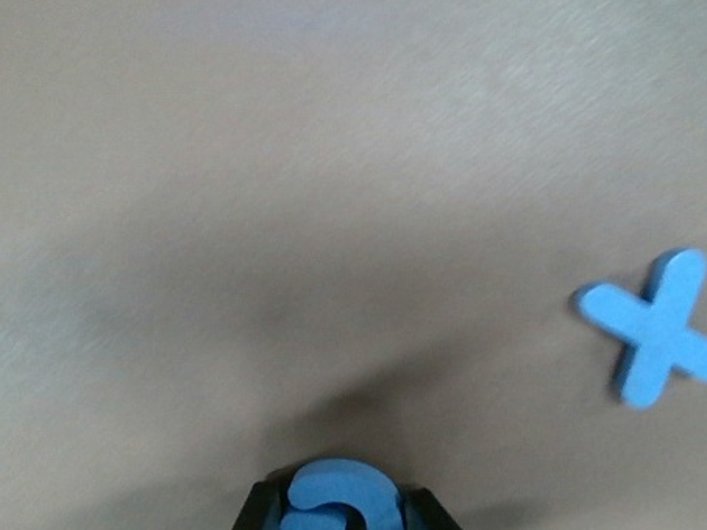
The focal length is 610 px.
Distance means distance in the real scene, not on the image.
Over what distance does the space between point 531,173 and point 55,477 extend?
0.143 metres

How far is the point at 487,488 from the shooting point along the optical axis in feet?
0.486

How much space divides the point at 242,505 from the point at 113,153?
9.4 centimetres

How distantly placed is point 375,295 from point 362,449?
0.040 metres

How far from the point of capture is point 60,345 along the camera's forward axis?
155 mm

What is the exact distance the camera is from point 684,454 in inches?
5.60

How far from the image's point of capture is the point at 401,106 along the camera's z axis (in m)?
0.139

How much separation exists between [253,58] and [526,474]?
0.120m

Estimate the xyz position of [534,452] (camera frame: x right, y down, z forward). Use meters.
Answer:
(0.045, 0.047, 0.146)

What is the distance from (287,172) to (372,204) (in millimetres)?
21

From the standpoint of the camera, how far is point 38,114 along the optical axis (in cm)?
14.8

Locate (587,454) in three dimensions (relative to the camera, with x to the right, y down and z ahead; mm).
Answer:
(58, 47, 145)

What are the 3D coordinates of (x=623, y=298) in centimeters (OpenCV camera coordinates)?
(6.2, 0.8, 13.4)

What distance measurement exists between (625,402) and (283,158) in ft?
0.332

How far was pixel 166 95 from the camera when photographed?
0.144 meters

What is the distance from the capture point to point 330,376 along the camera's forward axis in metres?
0.149

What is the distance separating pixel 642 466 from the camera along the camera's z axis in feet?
0.471

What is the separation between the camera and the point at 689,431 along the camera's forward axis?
5.57 inches
